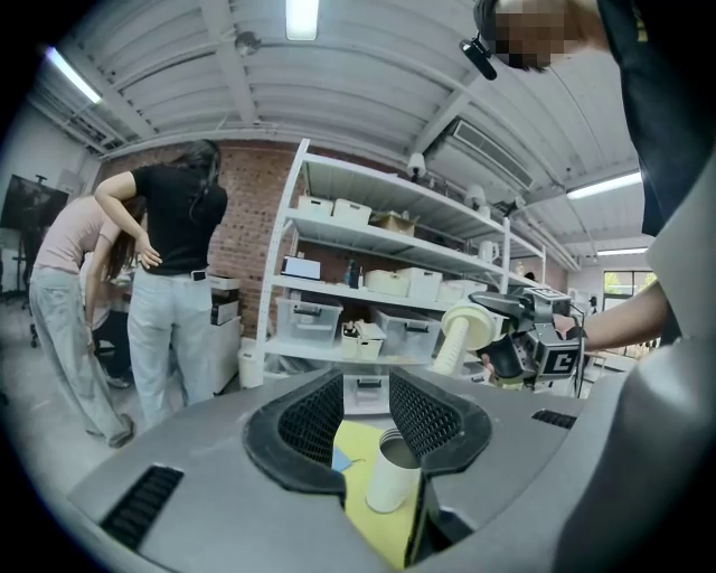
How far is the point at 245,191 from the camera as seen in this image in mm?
1427

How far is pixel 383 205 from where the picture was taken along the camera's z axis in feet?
5.08

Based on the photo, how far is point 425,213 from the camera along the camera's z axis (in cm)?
153.5

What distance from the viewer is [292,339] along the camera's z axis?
1060 millimetres

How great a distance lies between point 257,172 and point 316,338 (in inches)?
70.76

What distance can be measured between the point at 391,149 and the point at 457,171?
35.10 inches

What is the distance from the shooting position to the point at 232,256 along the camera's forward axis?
4.687 feet

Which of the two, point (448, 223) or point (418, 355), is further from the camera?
point (448, 223)

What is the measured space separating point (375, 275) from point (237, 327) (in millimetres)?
1322

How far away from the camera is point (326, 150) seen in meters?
1.61

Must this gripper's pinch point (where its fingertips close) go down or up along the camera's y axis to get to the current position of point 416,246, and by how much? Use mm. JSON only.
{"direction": "up", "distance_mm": 332}

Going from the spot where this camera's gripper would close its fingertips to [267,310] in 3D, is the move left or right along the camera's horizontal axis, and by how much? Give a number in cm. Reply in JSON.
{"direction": "left", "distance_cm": 59.0}

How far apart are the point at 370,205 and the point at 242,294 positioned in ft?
5.13

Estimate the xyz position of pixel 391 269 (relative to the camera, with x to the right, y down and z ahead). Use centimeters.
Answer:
(28.9, -17.0, 180.7)

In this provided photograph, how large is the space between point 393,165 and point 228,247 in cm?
204.9

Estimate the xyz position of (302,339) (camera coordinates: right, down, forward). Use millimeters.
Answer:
(-415, 370, 1078)

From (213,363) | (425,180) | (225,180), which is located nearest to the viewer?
(213,363)

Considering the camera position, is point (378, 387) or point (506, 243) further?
point (506, 243)

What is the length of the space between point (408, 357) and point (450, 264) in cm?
99.9

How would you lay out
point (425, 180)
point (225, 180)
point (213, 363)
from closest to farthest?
point (213, 363) → point (225, 180) → point (425, 180)

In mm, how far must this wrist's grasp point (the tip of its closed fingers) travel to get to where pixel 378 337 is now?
961

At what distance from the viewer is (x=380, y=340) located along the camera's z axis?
1026 mm

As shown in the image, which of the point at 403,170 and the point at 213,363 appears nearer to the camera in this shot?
the point at 213,363

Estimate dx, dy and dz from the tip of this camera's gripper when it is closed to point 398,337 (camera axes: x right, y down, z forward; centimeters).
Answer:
(22.3, 29.8, 98.3)

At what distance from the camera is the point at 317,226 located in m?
1.11

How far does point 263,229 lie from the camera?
4.917 ft

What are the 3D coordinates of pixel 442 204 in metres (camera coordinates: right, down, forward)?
(0.661, -0.684, 1.283)
